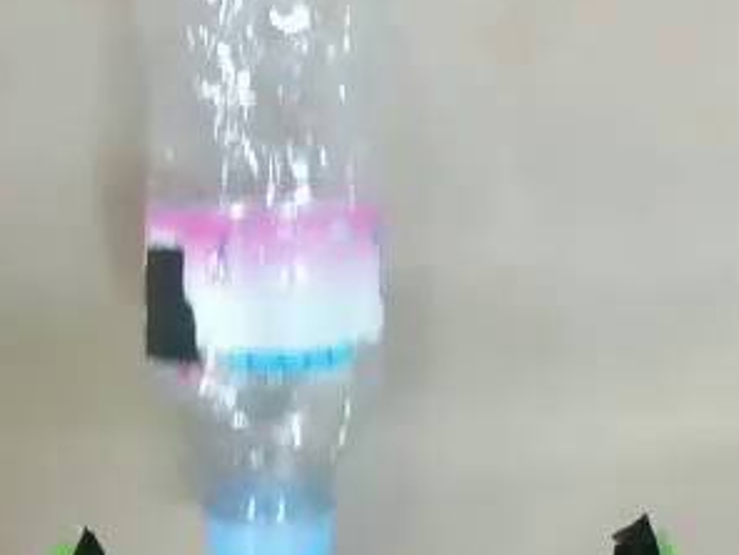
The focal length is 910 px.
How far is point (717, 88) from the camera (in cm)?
24.6
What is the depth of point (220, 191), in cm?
17.6
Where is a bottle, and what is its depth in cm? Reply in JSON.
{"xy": [260, 18], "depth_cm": 17.0}
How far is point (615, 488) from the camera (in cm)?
27.4
